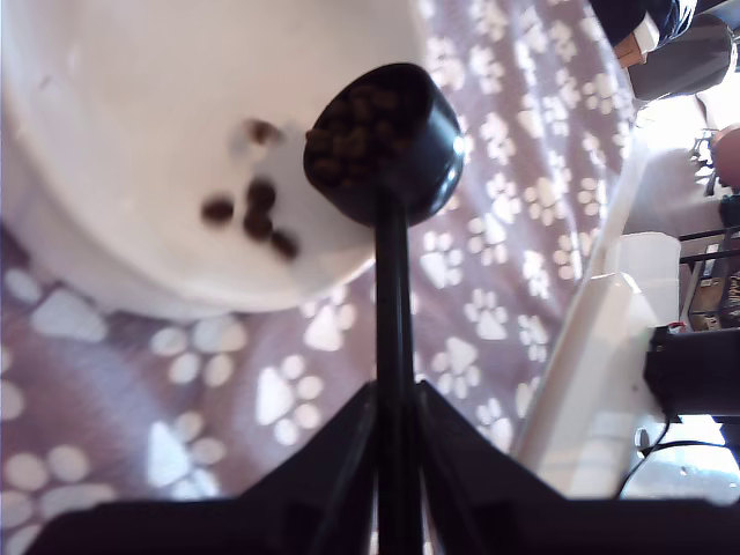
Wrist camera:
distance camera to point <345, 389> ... 8.8 inches.
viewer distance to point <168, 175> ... 5.6 inches.
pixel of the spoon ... <389, 145>
